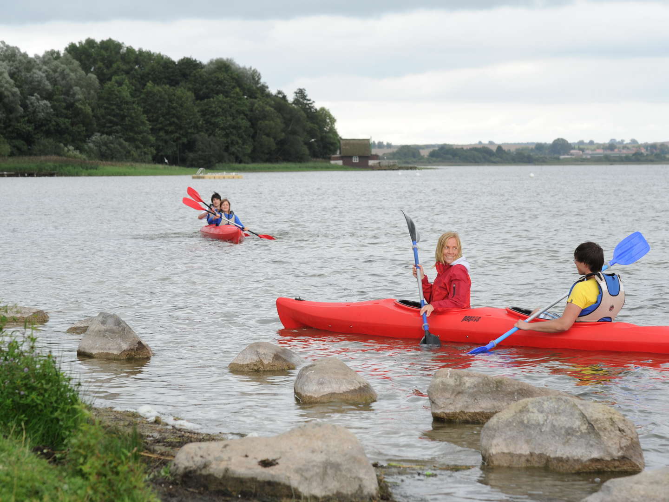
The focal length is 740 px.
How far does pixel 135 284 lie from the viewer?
1098 centimetres

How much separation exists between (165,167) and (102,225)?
51.7 meters

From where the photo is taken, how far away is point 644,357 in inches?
257

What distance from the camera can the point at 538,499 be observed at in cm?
358

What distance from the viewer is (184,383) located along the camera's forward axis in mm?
5789

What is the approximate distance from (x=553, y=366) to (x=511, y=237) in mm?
12190

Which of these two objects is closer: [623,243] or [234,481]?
[234,481]

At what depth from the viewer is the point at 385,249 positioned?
634 inches

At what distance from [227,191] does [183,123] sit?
3620cm

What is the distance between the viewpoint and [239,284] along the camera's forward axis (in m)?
11.2

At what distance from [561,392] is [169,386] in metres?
2.92

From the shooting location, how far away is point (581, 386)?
5766 mm

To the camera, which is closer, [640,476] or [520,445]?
[640,476]

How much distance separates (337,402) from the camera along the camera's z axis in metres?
5.21

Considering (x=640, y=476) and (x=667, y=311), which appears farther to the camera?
(x=667, y=311)

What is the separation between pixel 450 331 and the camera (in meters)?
7.23

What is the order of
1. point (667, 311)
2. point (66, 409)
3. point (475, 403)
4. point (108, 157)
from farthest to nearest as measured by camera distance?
point (108, 157) > point (667, 311) > point (475, 403) > point (66, 409)

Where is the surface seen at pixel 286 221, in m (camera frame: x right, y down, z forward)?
(-1.54, -0.93, 23.75)

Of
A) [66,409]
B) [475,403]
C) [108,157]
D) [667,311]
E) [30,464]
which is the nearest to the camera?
[30,464]

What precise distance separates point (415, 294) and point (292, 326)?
110 inches

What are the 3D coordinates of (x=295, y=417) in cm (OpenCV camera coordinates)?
(-26, 110, 492)

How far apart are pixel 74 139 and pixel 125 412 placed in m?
69.3

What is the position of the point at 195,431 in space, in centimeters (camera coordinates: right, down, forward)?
(-84, 109, 449)
